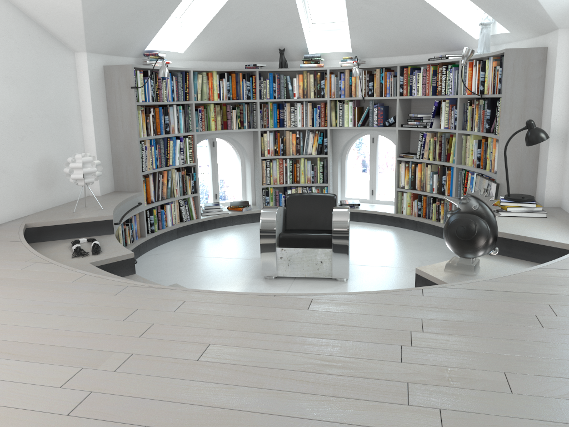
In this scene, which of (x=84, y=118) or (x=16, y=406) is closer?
(x=16, y=406)

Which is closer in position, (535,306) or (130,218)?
(535,306)

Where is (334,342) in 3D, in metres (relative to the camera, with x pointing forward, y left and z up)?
(1.99, -0.20, -0.58)

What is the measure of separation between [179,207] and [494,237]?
403 cm

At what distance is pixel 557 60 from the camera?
4035 millimetres

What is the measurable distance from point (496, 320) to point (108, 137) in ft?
14.7

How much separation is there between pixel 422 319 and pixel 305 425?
888 mm

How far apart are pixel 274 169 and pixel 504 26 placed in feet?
10.7

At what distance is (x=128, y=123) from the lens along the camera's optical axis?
209 inches

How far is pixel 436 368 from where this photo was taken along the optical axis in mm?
1788

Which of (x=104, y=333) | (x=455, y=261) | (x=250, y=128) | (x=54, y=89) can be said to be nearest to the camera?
(x=104, y=333)

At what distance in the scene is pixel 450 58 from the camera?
548 centimetres

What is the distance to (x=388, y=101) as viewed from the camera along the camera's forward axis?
650 centimetres

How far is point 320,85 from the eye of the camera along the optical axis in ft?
21.6

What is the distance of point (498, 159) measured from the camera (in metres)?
4.54

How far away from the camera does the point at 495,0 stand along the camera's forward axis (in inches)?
168

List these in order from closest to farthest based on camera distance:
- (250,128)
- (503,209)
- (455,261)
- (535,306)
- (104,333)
(104,333) → (535,306) → (455,261) → (503,209) → (250,128)

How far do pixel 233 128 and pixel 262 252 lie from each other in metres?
2.46

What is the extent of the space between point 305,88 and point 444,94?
1.82m

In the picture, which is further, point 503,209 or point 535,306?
point 503,209

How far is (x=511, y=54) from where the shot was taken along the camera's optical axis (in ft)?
14.2

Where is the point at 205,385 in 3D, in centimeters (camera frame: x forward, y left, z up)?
(172, 28, -65)

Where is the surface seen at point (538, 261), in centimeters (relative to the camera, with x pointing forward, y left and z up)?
(338, -174, -43)
